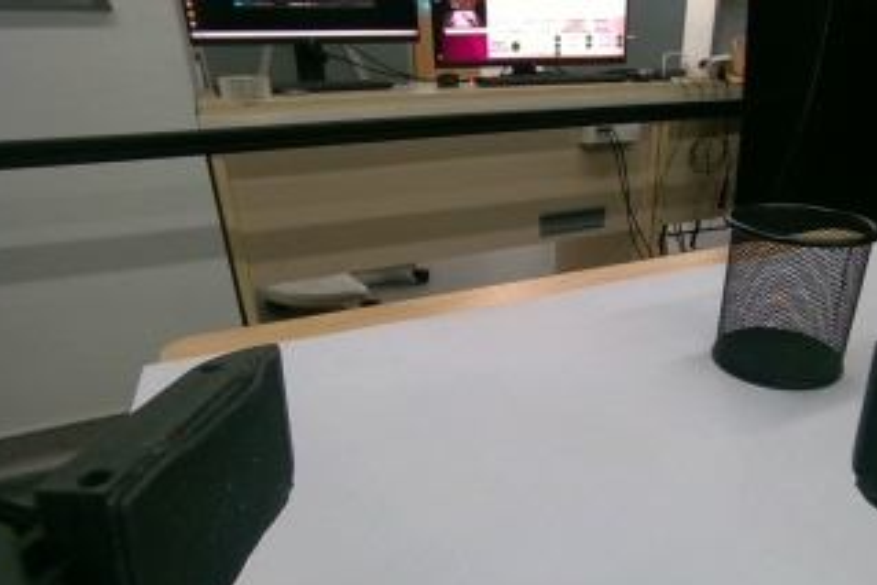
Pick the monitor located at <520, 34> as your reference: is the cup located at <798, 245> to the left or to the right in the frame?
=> Right.
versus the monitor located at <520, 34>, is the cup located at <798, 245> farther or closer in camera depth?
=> Closer.
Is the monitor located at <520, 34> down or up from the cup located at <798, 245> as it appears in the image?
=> Up.
